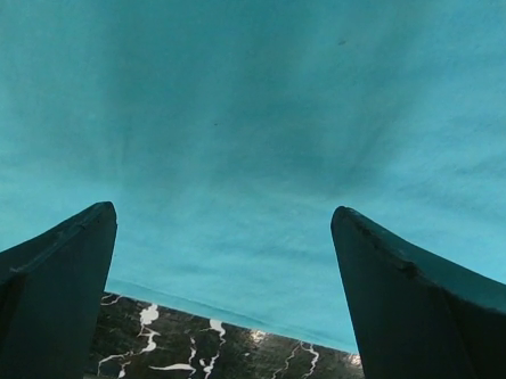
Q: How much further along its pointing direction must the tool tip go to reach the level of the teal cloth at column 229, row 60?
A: About 29 millimeters, forward only.
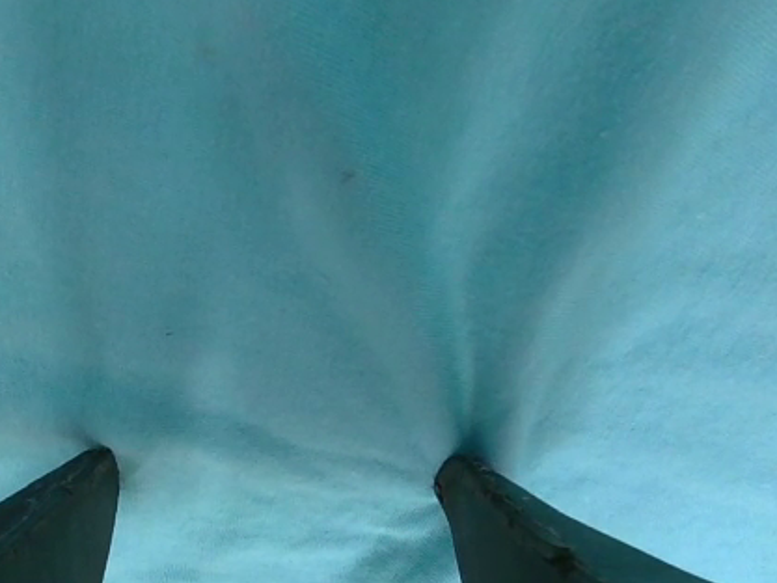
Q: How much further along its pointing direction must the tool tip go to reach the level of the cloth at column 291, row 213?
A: About 12 millimeters, forward only.
